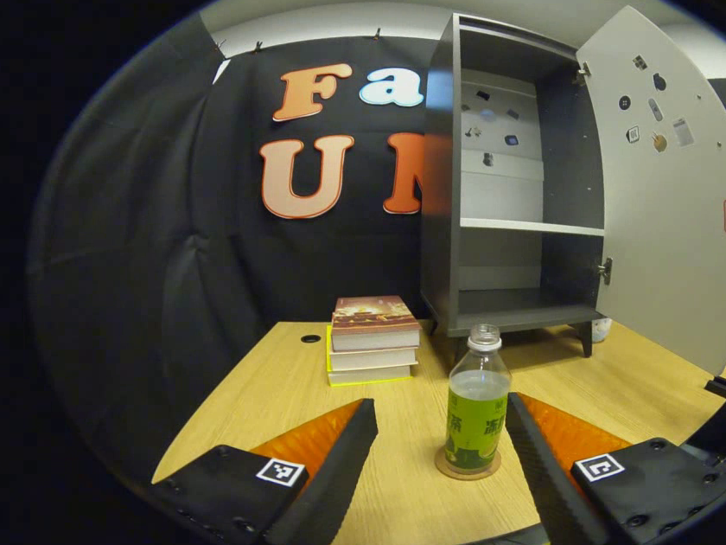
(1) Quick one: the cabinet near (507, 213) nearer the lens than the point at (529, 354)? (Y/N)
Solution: N
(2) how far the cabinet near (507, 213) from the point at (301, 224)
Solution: 64.1 cm
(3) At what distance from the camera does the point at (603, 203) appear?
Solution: 39.9 cm
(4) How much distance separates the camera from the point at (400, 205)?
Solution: 84.1 cm
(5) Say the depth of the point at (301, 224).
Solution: 89.3 cm
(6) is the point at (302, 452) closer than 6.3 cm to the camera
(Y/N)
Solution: N
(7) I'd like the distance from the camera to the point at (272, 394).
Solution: 44.2 cm
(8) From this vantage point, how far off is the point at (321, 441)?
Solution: 10.1 cm
